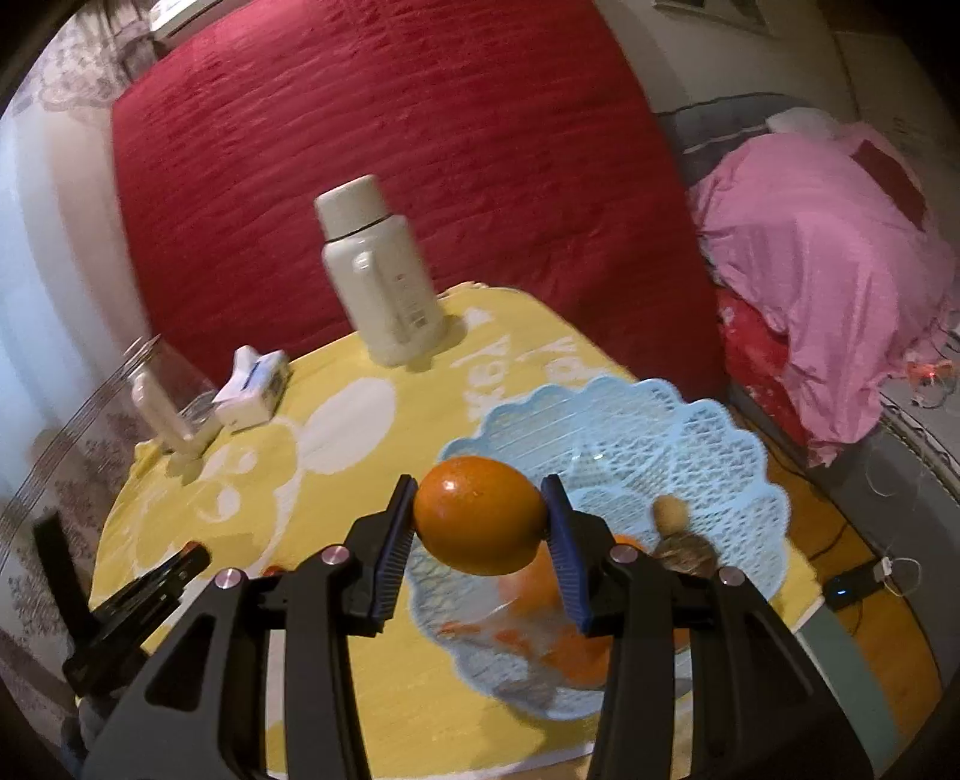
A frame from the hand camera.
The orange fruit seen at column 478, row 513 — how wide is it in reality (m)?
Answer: 0.040 m
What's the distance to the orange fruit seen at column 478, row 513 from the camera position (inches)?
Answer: 3.9 in
